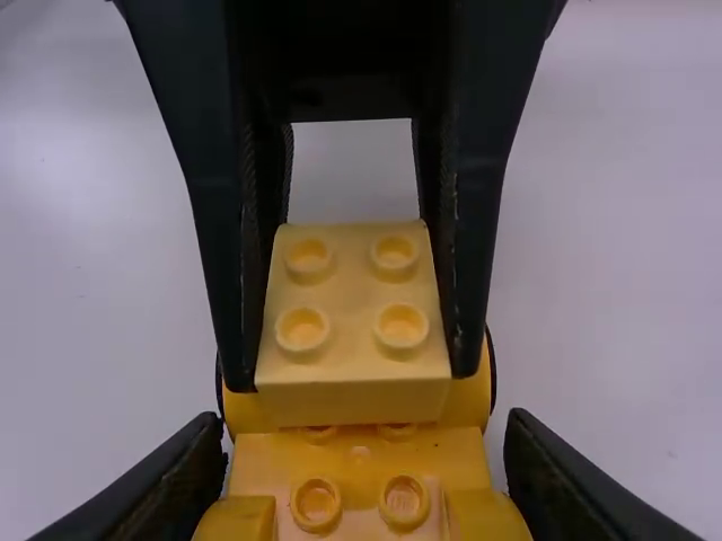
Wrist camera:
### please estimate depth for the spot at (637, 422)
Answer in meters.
0.113 meters

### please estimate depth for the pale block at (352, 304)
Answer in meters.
0.083 meters

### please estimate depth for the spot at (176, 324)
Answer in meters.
0.135 meters

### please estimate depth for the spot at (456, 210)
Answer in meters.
0.070 meters

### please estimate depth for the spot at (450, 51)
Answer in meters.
0.072 meters

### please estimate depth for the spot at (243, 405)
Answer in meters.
0.089 meters

